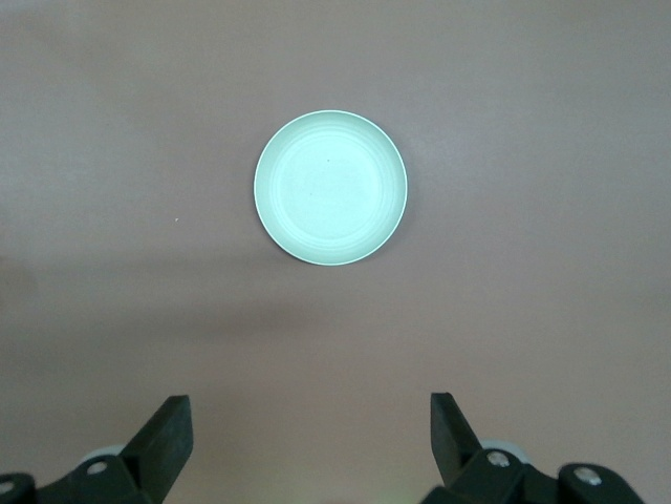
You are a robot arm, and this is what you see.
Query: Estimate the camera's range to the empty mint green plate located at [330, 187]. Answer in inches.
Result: 24.2 inches.
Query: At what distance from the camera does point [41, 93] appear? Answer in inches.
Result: 23.4 inches.
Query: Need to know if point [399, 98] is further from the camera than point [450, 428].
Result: Yes.
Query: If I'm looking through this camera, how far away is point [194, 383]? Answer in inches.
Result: 26.0 inches.
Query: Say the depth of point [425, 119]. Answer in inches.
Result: 23.8 inches.
